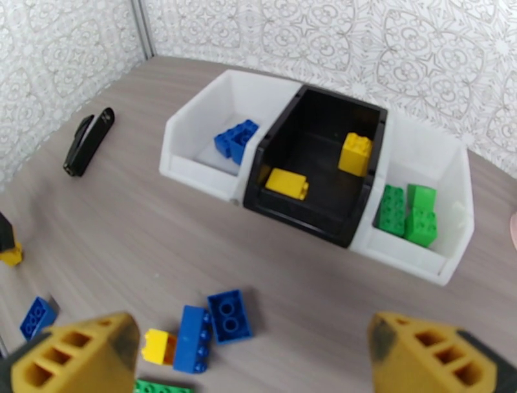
Which piece, left or right, would the green studded brick seen at (x=421, y=195) land in if the picture were sliced top to bottom at a point between the square blue brick seen at (x=230, y=322) and the green studded brick seen at (x=421, y=195)?
Answer:
right
Pushing the square blue brick seen at (x=230, y=322) over toward the green studded brick seen at (x=421, y=195): right or left, camera view?
Answer:
right
